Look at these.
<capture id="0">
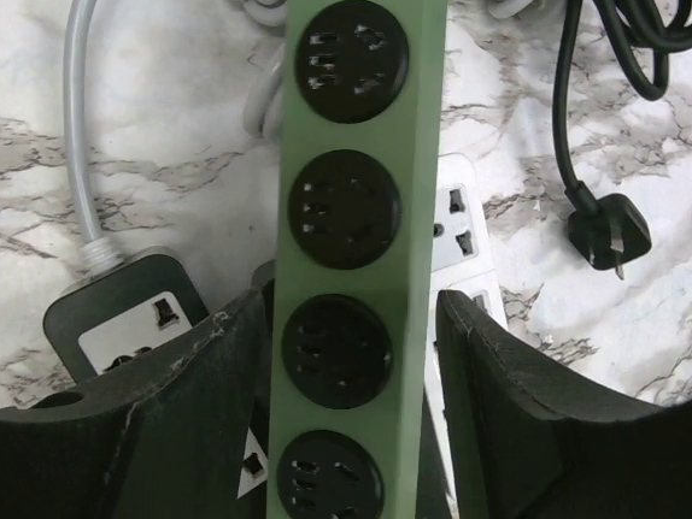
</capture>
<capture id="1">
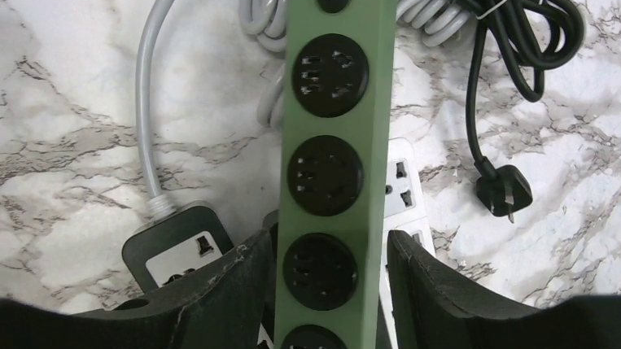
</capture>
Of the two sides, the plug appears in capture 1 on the right.
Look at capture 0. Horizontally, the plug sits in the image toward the right.
